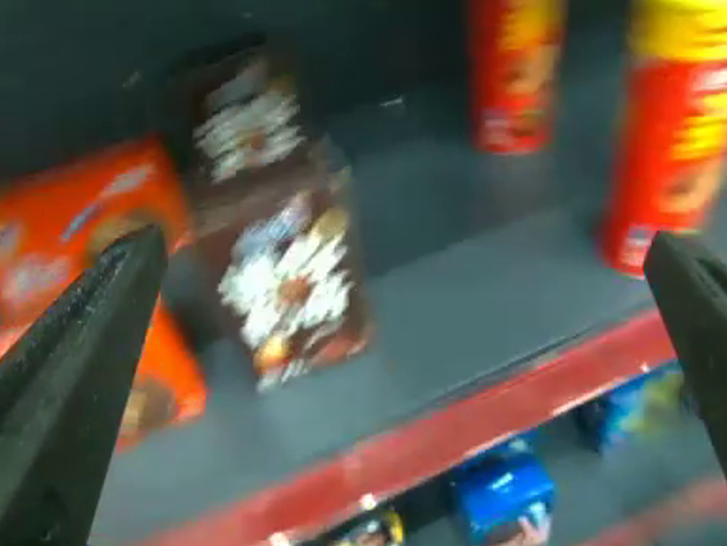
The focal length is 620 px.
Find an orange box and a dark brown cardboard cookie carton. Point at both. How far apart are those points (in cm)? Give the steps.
Orange box: pixel (23, 237), depth ≈ 49.3 cm
Dark brown cardboard cookie carton: pixel (278, 255), depth ≈ 35.5 cm
Difference in the image plane ≈ 22.2 cm
Depth difference = 49.3 - 35.5 = 13.8 cm
Total distance = √(difference in the image plane² + depth difference²) = √(22.2² + 13.8²) = 26.1 cm
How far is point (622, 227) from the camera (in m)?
0.437
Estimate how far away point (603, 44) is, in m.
0.658
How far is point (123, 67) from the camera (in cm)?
48.5
